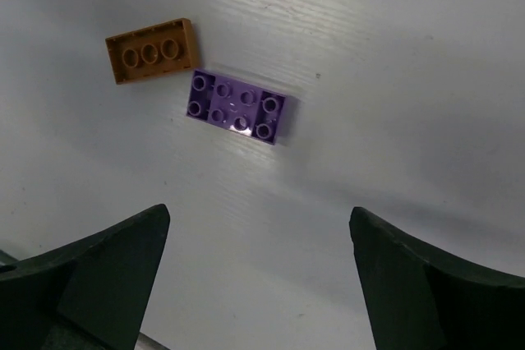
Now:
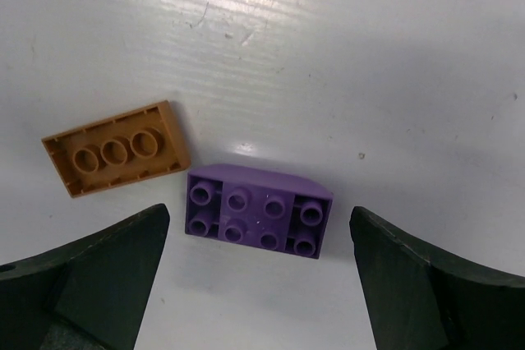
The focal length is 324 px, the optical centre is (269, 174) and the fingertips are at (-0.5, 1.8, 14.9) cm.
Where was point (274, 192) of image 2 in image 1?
[249, 87]
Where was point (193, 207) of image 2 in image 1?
[193, 93]
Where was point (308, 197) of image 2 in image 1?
[271, 93]
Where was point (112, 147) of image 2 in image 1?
[149, 49]
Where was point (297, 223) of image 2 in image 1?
[261, 111]
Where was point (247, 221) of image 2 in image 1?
[227, 106]
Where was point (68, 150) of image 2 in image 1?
[120, 48]
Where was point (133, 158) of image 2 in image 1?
[161, 58]
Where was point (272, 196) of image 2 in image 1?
[247, 88]
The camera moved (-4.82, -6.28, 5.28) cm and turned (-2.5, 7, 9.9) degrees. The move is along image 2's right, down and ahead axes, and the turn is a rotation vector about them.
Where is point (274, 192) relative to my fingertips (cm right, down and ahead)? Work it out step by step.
Match in image 1: (249, 87)
Lens distortion: small
With the camera's turn undone = (249, 87) rotated by (2.5, -7, -9.9) degrees = (192, 78)
Parallax in y = 78 - 192 = -114 px
Pixels from centre = 78 - 174 = -96 px
Depth = (focal length · move down - pixels from centre · move ahead) / parallax = (324 · (-6.28) - (-96) · 5.28) / (-114) = (-2034.72 - (-506.88)) / (-114) = -1527.84 / (-114) = 13.4 cm
Right of the camera = (x - centre x) · depth / focal length = (274 - 269) · 13.4 / 324 = 0.2 cm
Down from the camera = (y - centre y) · depth / focal length = (192 - 174) · 13.4 / 324 = 0.7 cm
From the fingertips = (right, down, depth) - fingertips = (0.2, 0.7, 13.4) - (-0.5, 1.8, 14.9) = (0.7, -1.1, -1.5) cm
Would closing now pinch that exact spot? no
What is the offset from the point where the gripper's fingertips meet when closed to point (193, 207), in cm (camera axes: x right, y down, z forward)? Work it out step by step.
Match in image 1: (193, 93)
Lens distortion: small
With the camera's turn undone = (193, 93) rotated by (2.5, -7, -9.9) degrees = (134, 93)
Parallax in y = 93 - 207 = -114 px
Pixels from centre = 93 - 174 = -81 px
Depth = (focal length · move down - pixels from centre · move ahead) / parallax = (324 · (-6.28) - (-81) · 5.28) / (-114) = (-2034.72 - (-427.68)) / (-114) = -1607.04 / (-114) = 14.1 cm
Right of the camera = (x - centre x) · depth / focal length = (193 - 269) · 14.1 / 324 = -3.3 cm
Down from the camera = (y - centre y) · depth / focal length = (207 - 174) · 14.1 / 324 = 1.4 cm
From the fingertips = (right, down, depth) - fingertips = (-3.3, 1.4, 14.1) - (-0.5, 1.8, 14.9) = (-2.8, -0.4, -0.8) cm
Would closing now pinch that exact spot? maybe
